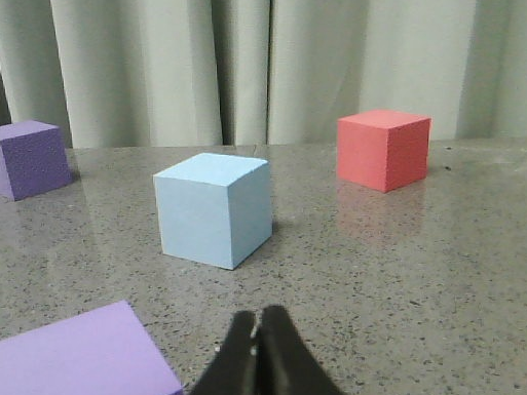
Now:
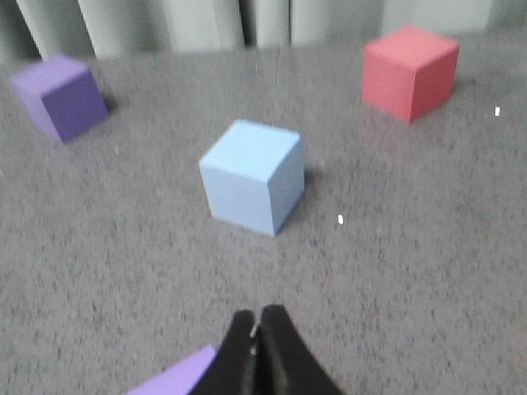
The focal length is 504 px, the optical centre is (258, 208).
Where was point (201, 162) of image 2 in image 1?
[157, 174]
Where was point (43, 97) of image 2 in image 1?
[3, 145]
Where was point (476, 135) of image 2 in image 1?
[456, 201]
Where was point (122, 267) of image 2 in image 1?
[43, 294]
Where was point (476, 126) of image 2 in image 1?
[455, 195]
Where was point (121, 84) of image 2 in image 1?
[91, 164]
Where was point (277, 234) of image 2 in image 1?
[236, 268]
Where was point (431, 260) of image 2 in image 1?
[417, 292]
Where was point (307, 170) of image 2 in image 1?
[276, 222]
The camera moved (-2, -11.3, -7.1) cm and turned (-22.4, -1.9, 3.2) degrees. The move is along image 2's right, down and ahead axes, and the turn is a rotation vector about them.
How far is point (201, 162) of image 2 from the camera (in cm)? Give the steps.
In image 1: (157, 174)
Lens distortion: small
With the camera's turn undone = (157, 174) rotated by (22.4, 1.9, -3.2) degrees = (157, -33)
Disparity in y = -33 - 162 = -195 px
Pixels from centre = -33 - 208 = -241 px
Depth = (focal length * move down - pixels from centre * move ahead) / disparity = (504 * (-11.3) - (-241) * (-7.1)) / (-195) = (-5695.2 - 1711.1) / (-195) = -7406.3 / (-195) = 38.0 cm
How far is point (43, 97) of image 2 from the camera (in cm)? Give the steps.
In image 1: (3, 145)
Lens distortion: small
With the camera's turn undone = (3, 145) rotated by (22.4, 1.9, -3.2) degrees = (-17, -57)
Disparity in y = -57 - 97 = -154 px
Pixels from centre = -57 - 208 = -265 px
Depth = (focal length * move down - pixels from centre * move ahead) / disparity = (504 * (-11.3) - (-265) * (-7.1)) / (-154) = (-5695.2 - 1881.5) / (-154) = -7576.7 / (-154) = 49.2 cm
